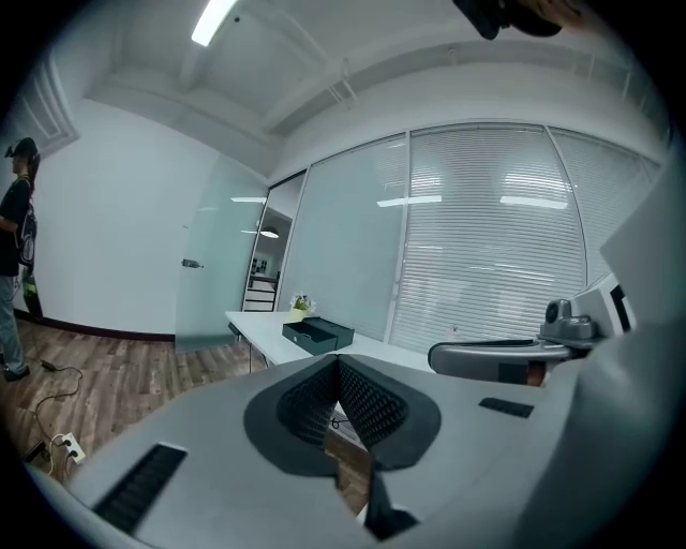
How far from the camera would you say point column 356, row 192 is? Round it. around 4 feet
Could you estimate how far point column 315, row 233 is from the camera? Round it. around 5 feet
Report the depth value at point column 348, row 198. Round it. around 4 feet
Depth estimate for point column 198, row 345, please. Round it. around 5 feet
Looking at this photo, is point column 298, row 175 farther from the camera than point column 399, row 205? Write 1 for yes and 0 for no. 1
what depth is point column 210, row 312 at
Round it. around 6 feet
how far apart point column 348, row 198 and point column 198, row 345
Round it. around 8 feet
